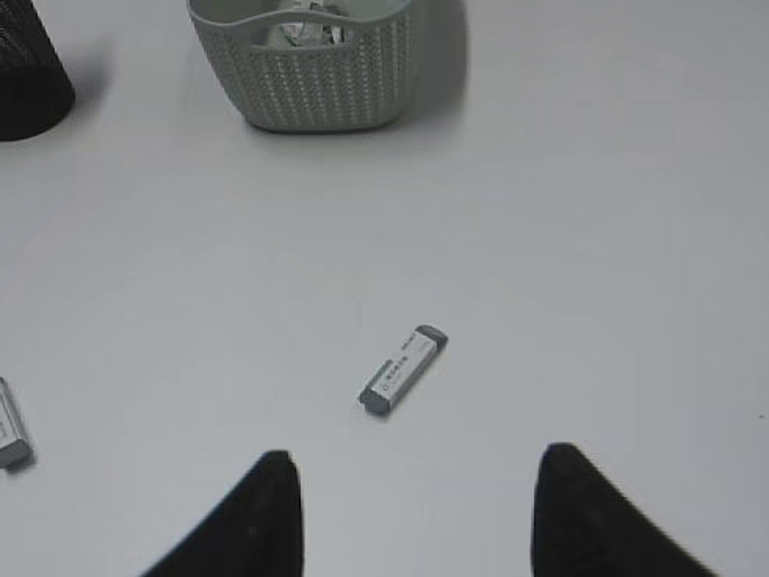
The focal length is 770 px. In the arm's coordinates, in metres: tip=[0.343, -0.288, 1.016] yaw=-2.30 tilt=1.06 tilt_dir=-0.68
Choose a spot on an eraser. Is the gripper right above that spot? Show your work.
Eraser: pixel (11, 447)
Spot straight below the gripper: below the picture
Gap right in the picture ≈ -0.218 m
Gap up in the picture ≈ 0.143 m
Picture right, in the arm's axes = (cos(yaw), sin(yaw)) = (cos(-2.30), sin(-2.30)) = (-0.666, -0.746)
Picture up, in the arm's axes = (-sin(yaw), cos(yaw)) = (0.746, -0.666)
Move = gap right * picture right + gap up * picture up = -0.218 * (-0.666, -0.746) + 0.143 * (0.746, -0.666) = (0.252, 0.067) m
Target = tip + move = (0.343, -0.288) + (0.252, 0.067) = (0.595, -0.221) m
Length of the move = sqrt(0.252^2 + 0.067^2) = 0.261 m
Lined up (within 0.02 m)? 0.261 >= 0.02, so no
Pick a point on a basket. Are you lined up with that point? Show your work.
Basket: pixel (353, 85)
Spot straight below the gripper: below the picture
Gap right in the picture ≈ -0.049 m
Gap up in the picture ≈ 0.376 m
Picture right, in the arm's axes = (cos(yaw), sin(yaw)) = (cos(-2.30), sin(-2.30)) = (-0.666, -0.746)
Picture up, in the arm's axes = (-sin(yaw), cos(yaw)) = (0.746, -0.666)
Move = gap right * picture right + gap up * picture up = -0.049 * (-0.666, -0.746) + 0.376 * (0.746, -0.666) = (0.313, -0.214) m
Target = tip + move = (0.343, -0.288) + (0.313, -0.214) = (0.656, -0.502) m
Length of the move = sqrt(0.313^2 + (-0.214)^2) = 0.379 m
Lined up (within 0.02 m)? 0.379 >= 0.02, so no
